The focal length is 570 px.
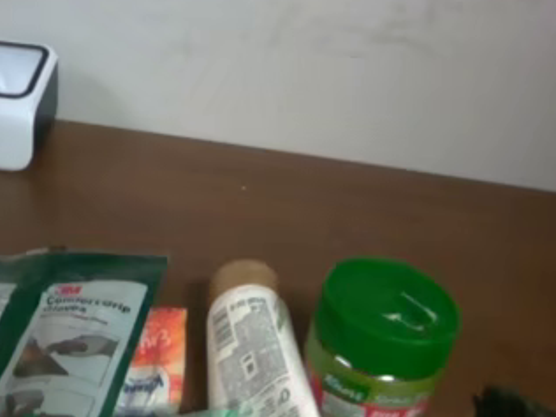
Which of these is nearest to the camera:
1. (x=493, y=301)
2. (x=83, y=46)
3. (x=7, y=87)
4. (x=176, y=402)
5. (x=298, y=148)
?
(x=176, y=402)

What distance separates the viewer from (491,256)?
52.4cm

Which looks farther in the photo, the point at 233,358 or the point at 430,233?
the point at 430,233

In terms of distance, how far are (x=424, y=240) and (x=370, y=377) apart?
10.56 inches

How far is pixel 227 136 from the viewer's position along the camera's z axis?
24.84 inches

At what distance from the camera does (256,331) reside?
1.005 ft

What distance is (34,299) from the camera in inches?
12.93

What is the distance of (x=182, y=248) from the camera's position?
1.466ft

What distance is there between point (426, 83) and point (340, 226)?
0.615 feet

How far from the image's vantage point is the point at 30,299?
32.9 cm

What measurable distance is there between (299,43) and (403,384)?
39.3 centimetres

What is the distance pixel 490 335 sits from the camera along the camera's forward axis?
427 millimetres

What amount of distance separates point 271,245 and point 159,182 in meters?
0.133

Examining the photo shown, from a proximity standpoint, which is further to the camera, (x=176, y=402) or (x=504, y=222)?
(x=504, y=222)

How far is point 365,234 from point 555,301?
148 millimetres

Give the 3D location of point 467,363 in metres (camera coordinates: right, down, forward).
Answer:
(0.120, 0.100, 0.396)

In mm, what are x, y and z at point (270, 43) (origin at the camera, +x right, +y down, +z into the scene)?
(-10, -167, 582)

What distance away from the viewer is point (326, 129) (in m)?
0.628

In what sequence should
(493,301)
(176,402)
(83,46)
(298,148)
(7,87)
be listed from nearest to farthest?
(176,402) → (493,301) → (7,87) → (83,46) → (298,148)

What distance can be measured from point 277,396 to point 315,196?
1.007 feet

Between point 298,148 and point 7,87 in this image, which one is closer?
point 7,87

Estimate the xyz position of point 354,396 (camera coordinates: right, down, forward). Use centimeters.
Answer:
(3.5, 9.0, 28.5)

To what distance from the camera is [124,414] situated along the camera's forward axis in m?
0.276
